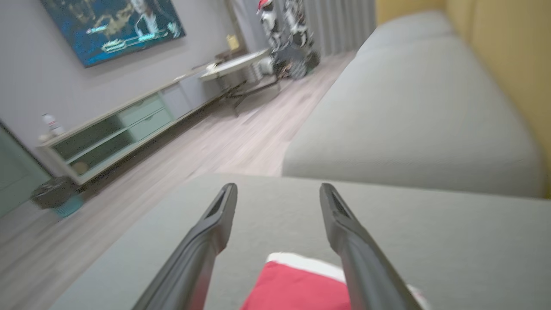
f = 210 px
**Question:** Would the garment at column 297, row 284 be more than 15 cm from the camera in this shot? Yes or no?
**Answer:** yes

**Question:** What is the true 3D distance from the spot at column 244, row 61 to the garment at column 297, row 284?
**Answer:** about 215 cm

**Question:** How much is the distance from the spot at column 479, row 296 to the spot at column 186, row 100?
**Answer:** about 256 cm

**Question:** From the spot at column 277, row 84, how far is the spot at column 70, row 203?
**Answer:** about 240 cm

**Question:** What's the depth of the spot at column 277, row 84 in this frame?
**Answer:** about 274 cm

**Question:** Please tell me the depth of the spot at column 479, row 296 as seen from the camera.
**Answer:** about 20 cm

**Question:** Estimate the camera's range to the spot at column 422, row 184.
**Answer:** about 45 cm

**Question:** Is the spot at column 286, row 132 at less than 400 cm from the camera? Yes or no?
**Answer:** yes

